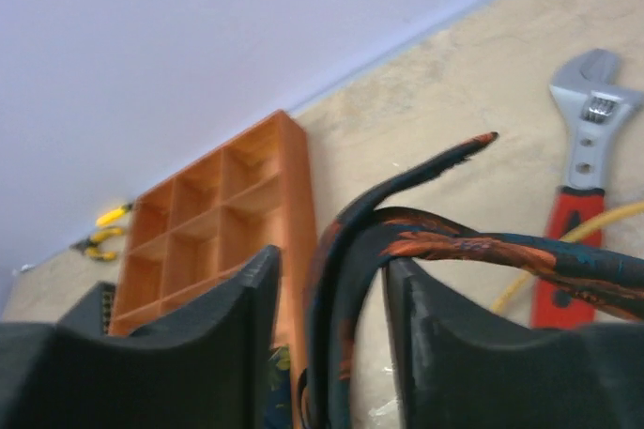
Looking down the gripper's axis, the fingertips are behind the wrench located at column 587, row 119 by 6.1 in.
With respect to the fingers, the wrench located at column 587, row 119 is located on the right.
